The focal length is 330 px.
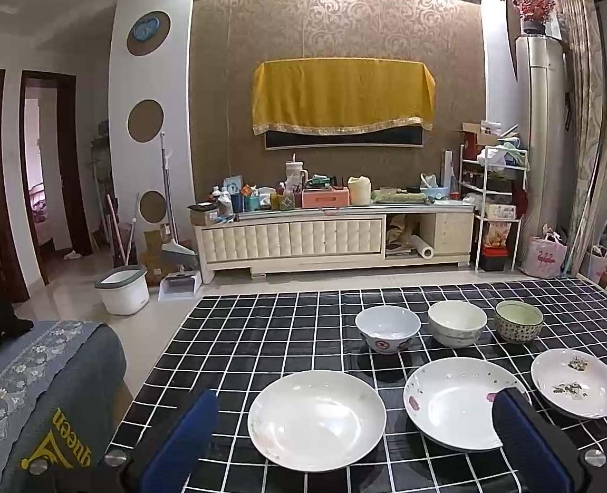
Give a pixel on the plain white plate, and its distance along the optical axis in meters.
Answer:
(317, 419), 0.385 meters

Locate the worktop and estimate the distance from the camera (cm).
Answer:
(253, 329), 64.3 cm

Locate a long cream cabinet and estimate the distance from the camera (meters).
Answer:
[333,239], 1.910 meters

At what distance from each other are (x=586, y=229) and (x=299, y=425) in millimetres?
2325

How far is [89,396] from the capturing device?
56.2cm

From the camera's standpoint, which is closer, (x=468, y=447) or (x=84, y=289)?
(x=468, y=447)

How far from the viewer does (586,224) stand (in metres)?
1.596

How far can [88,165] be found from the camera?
9.759 ft

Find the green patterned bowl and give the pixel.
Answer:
(518, 321)

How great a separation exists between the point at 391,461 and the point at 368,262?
166.8 cm

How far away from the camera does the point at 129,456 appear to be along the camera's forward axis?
0.223 ft

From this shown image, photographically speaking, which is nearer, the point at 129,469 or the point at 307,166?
the point at 129,469

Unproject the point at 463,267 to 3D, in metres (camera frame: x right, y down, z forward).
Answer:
(1.050, 0.116, 1.945)

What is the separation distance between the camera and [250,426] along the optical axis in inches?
14.08

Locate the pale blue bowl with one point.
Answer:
(388, 329)

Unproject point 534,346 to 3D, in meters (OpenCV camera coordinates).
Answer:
(0.438, 0.181, 0.478)

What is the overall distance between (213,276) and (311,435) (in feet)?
5.888

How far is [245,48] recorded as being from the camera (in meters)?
1.904

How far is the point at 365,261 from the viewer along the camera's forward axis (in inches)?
76.63

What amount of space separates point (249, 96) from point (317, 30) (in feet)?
2.117

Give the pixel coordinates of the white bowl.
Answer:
(456, 324)

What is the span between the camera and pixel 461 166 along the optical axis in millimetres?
2028
